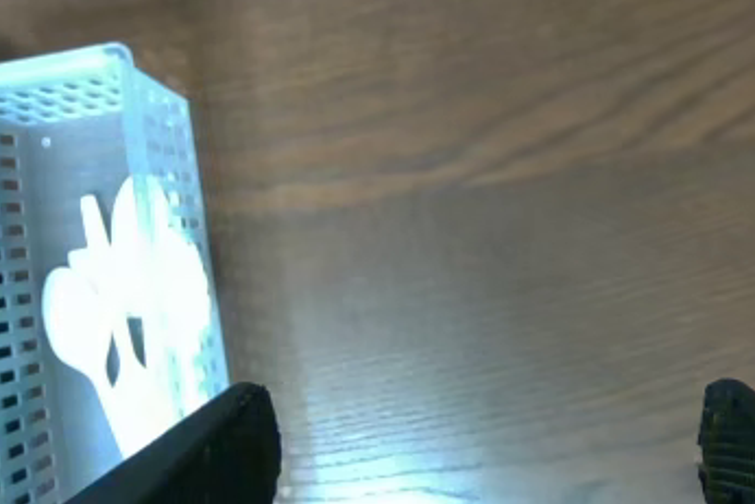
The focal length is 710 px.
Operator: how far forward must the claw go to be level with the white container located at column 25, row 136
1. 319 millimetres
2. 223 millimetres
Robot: 1
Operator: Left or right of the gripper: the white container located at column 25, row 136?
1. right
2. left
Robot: 2
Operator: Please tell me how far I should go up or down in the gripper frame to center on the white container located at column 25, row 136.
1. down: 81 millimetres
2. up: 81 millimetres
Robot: 1
